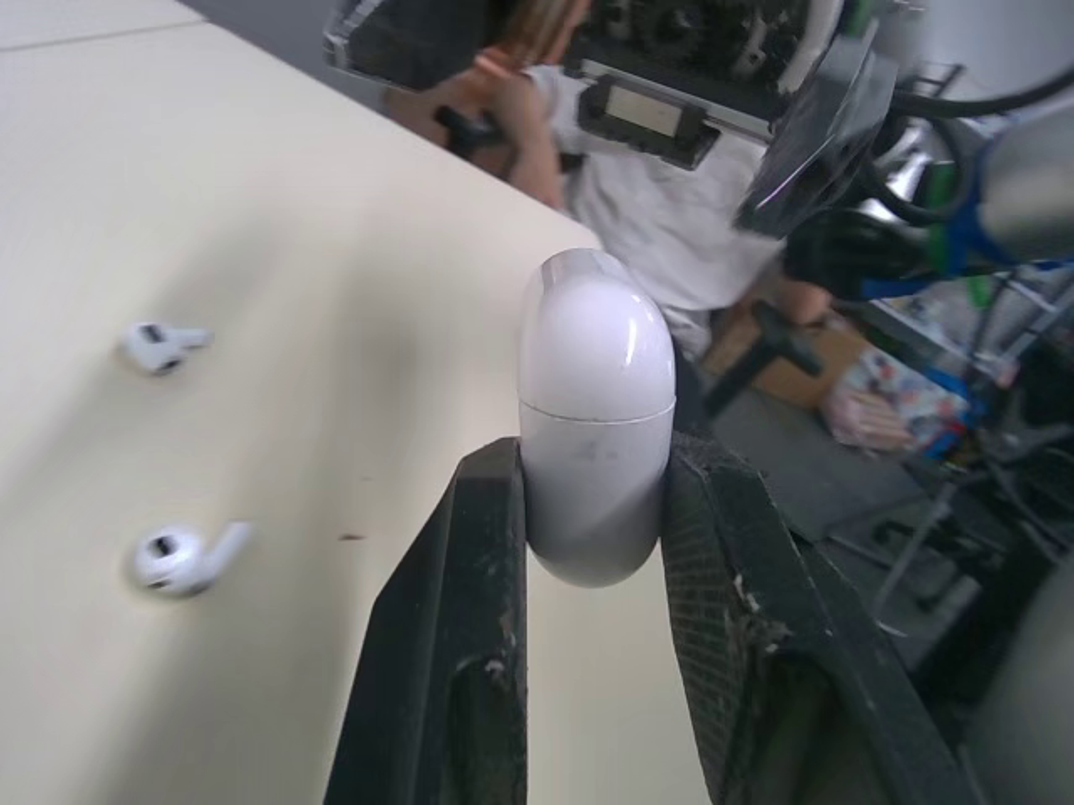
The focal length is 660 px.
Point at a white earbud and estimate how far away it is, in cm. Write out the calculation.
Pixel: (173, 562)
Edge pixels: (132, 563), (233, 557)
Span in the image = √((233 - 132)² + (563 - 557)²) = 101 px
Physical span ≈ 2.5 cm
Distance from the camera = focal length · physical span / span in the image = 660 · 2.5 / 101 = 16.3 cm
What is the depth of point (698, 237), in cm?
104.0
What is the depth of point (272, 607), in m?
0.168
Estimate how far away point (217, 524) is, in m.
0.178
